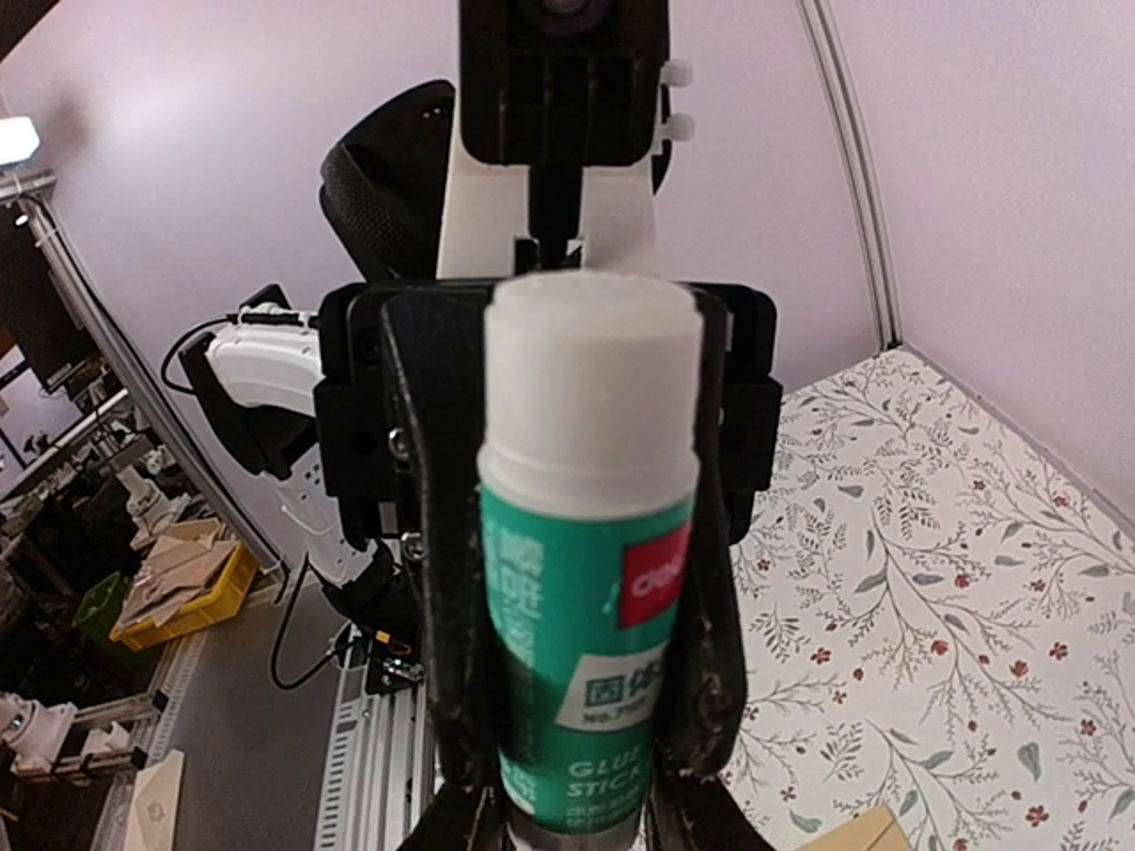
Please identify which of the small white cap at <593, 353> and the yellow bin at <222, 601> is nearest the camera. The small white cap.
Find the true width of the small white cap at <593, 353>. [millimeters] ~17 mm.
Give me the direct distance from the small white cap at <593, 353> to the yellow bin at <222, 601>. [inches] ~39.9 in.
